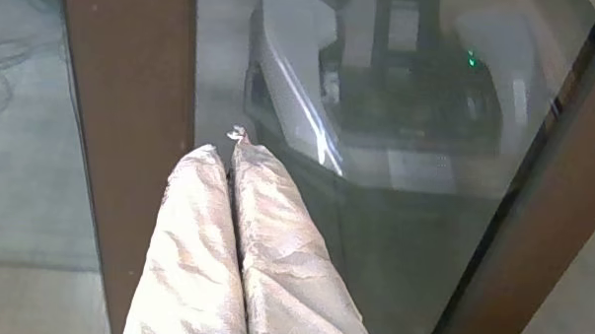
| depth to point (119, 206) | 50 cm |
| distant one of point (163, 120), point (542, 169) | Point (542, 169) |
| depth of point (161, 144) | 46 cm |
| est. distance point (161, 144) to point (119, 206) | 8 cm |
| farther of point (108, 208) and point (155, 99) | Point (108, 208) |
